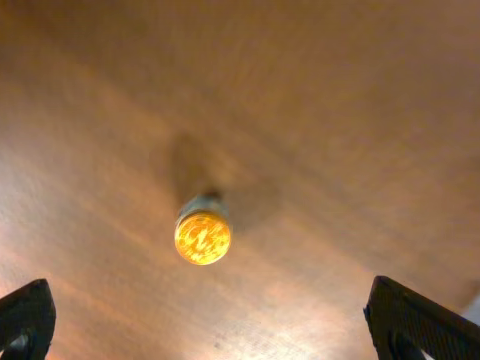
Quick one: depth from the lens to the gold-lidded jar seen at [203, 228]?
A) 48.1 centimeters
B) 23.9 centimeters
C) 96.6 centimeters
B
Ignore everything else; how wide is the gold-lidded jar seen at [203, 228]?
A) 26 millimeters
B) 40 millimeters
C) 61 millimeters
B
